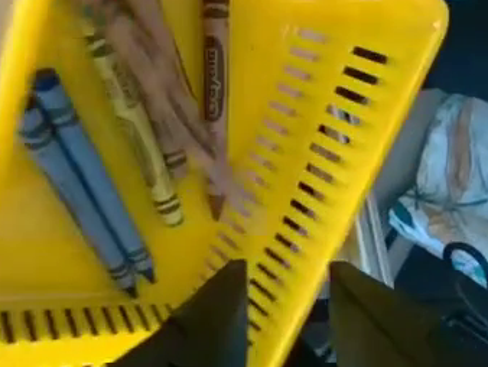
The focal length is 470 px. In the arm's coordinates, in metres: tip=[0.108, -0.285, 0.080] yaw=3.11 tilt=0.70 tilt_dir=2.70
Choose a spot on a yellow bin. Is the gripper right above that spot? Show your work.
Yellow bin: at (316, 152)
Going straight down, the gripper lands at: (146, 158)
Error right in the picture ≈ 0.049 m
Error up in the picture ≈ 0.000 m
Picture right, in the arm's axes = (cos(yaw), sin(yaw)) = (cos(3.11), sin(3.11)) = (-1.000, 0.032)
Picture up, in the arm's axes = (-sin(yaw), cos(yaw)) = (-0.032, -1.000)
Move = error right × picture right + error up × picture up = 0.049 × (-1.000, 0.032) + 0.000 × (-0.032, -1.000) = (-0.049, 0.002) m
New position = tip + move = (0.108, -0.285) + (-0.049, 0.002) = (0.059, -0.283) m
Length of the move = √((-0.049)² + 0.002²) = 0.049 m
Lined up (within 0.02 m)? 0.049 ≥ 0.02, so no
